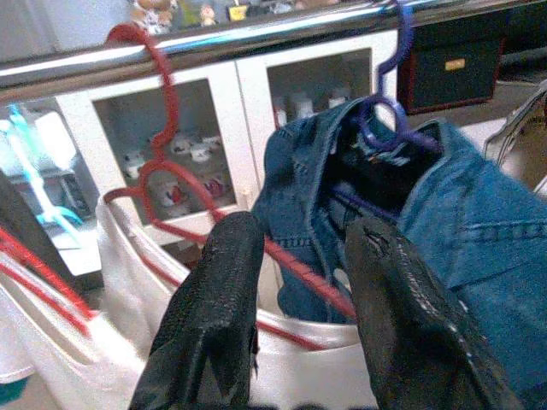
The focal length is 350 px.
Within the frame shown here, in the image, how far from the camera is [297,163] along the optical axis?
299 millimetres

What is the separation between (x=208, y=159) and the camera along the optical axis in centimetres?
90.9

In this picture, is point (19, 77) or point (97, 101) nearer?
point (19, 77)

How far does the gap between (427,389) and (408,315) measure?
1.3 centimetres

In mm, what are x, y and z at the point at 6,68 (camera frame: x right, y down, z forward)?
(-145, -74, 185)

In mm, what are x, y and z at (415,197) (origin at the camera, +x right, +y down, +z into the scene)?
(94, -6, 232)

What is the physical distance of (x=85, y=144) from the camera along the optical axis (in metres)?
0.76

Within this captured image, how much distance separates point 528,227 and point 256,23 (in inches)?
8.04

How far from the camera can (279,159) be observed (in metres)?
0.31

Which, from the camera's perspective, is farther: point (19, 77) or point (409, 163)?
point (409, 163)

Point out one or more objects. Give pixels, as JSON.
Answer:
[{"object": "blue hanger", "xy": [385, 128]}]

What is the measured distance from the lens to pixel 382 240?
8.1 cm

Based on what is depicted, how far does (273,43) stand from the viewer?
215mm

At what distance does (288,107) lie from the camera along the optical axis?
96.7 centimetres

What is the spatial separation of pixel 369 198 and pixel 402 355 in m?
0.24

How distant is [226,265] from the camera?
72 mm

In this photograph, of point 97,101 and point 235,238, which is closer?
point 235,238
